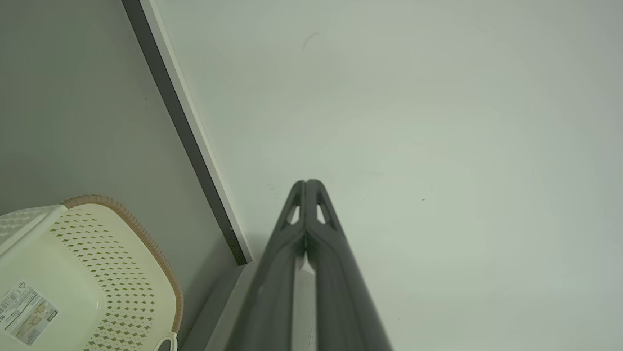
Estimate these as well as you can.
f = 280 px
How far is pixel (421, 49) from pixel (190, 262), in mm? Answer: approx. 744 millimetres
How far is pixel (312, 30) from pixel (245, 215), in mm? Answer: approx. 556 millimetres
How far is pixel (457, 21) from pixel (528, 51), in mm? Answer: approx. 146 millimetres
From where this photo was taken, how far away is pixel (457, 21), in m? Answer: approx. 0.487 metres
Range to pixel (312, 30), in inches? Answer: approx. 19.9 inches
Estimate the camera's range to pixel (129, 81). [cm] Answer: approx. 54.7 centimetres
